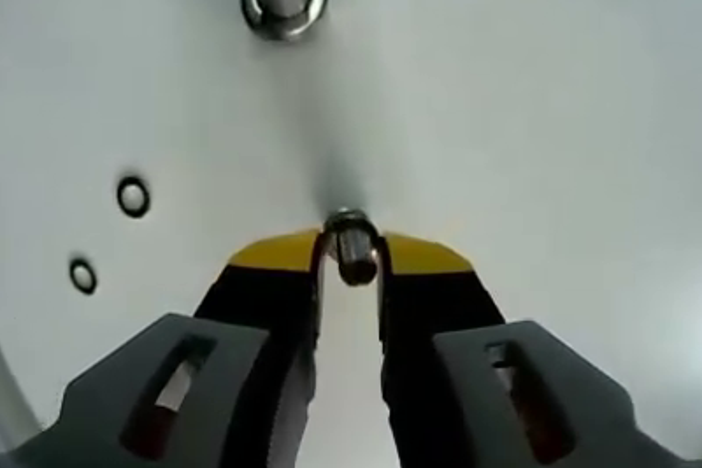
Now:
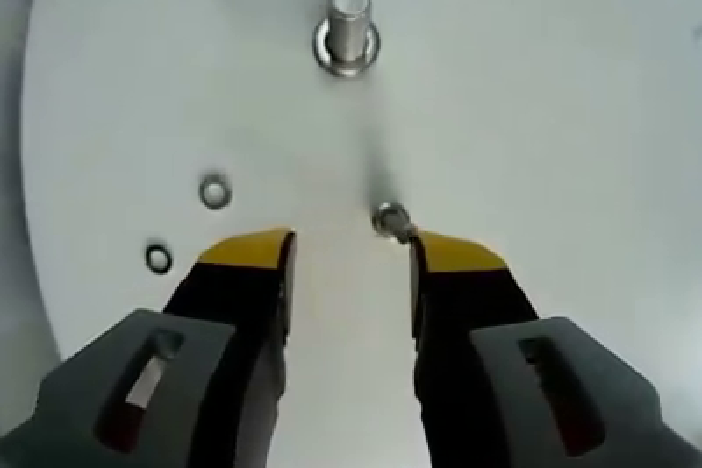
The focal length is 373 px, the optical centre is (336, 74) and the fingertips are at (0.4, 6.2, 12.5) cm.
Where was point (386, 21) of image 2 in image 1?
out of view
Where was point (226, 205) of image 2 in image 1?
[147, 210]
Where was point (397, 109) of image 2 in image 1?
[356, 83]
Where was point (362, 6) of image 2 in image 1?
out of view
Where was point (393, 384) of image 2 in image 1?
[365, 386]
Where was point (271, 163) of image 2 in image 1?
[197, 157]
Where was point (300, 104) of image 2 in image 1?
[232, 80]
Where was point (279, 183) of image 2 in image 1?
[208, 180]
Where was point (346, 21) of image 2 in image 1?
out of view
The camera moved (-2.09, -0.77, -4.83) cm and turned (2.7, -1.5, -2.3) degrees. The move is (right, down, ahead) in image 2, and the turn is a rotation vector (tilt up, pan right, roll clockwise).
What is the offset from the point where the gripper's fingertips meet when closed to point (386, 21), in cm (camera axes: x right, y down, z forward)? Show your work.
Same point in image 1: out of view, so can't triangulate
Estimated depth ≈ 22.1 cm
Right of the camera = (x − centre x) × depth / focal length = (386 − 336) × 22.1 / 373 = 3.0 cm
Down from the camera = (y − centre y) × depth / focal length = (21 − 74) × 22.1 / 373 = -3.1 cm
Offset = (right, down, depth) − fingertips = (3.0, -3.1, 22.1) − (0.4, 6.2, 12.5) = (2.6, -9.3, 9.6) cm
If I closed now, would that point be between the fingertips? no
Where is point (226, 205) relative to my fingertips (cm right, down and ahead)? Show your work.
Same point in image 1: (147, 210)
Lens distortion: too large to triangulate
Estimated depth ≈ 19.0 cm
Right of the camera ≈ -6.0 cm
Down from the camera ≈ 7.2 cm
Offset = (right, down, depth) − fingertips = (-6.0, 7.2, 19.0) − (0.4, 6.2, 12.5) = (-6.4, 1.0, 6.5) cm
If I closed now, would that point be between the fingertips? no
